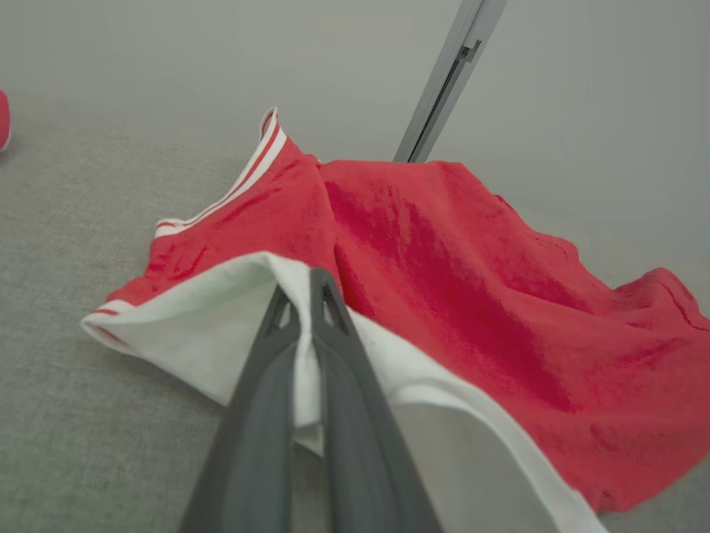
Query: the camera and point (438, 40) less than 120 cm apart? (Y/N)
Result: Y
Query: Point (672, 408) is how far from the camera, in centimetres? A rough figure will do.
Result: About 20 cm
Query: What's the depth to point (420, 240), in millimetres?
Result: About 222 mm
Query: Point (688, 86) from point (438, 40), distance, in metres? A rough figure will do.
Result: About 0.48 m
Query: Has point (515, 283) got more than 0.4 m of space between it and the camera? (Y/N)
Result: N
